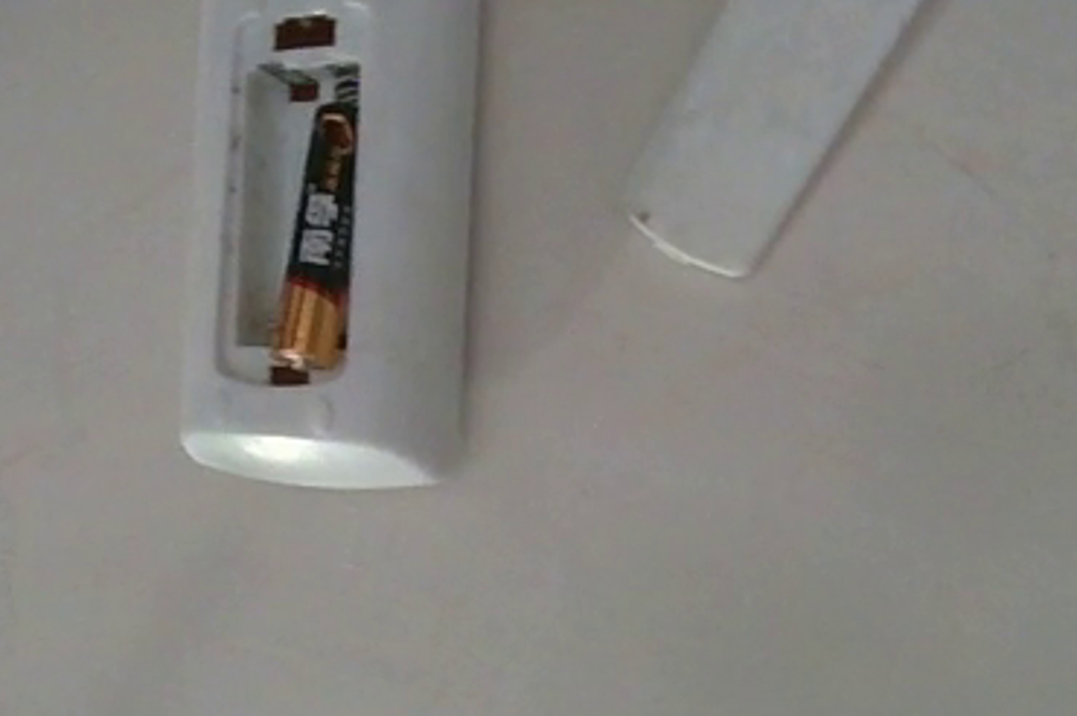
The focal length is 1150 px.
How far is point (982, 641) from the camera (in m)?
0.16
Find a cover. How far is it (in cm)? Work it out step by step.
Pixel: (796, 65)
Endpoints: (721, 16), (862, 98)
Size in pixels = sqrt((862 - 721)^2 + (98 - 16)^2) = 163 px
True size ≈ 2.4 cm
Depth = focal length * true size / size in pixels = 1150 * 2.4 / 163 = 16.9 cm
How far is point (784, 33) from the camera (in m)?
0.17
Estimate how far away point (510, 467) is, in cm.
19.1
